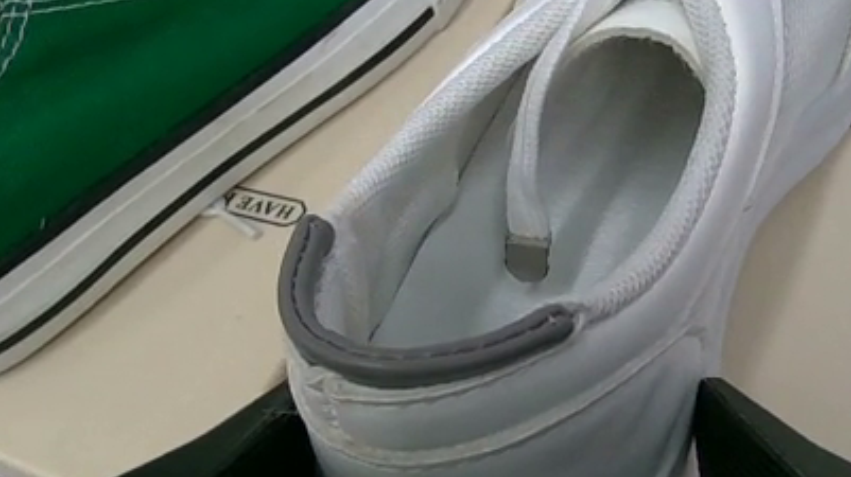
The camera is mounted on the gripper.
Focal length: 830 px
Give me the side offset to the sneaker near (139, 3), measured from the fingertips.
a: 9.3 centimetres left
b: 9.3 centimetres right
a
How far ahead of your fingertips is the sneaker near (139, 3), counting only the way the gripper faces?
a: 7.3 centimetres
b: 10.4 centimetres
b
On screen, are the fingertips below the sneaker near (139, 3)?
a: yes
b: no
a
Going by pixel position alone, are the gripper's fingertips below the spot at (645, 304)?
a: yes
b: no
a
